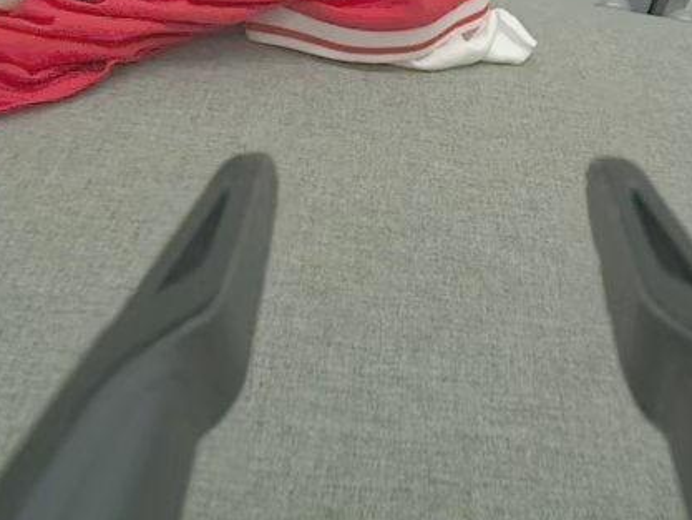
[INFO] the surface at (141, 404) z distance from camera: 77 mm
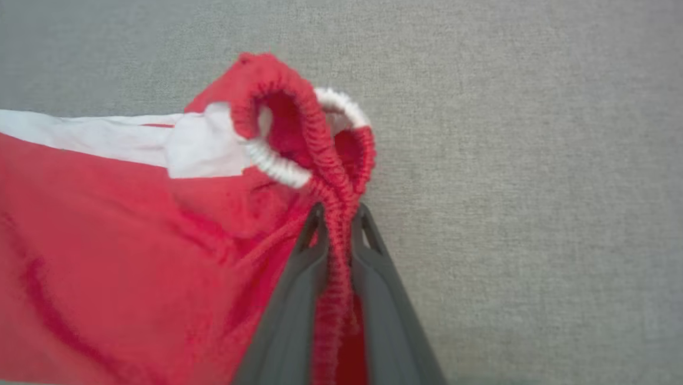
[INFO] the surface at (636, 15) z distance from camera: 172 mm
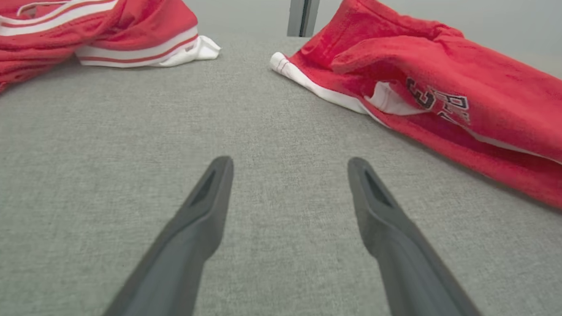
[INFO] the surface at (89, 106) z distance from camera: 231 mm
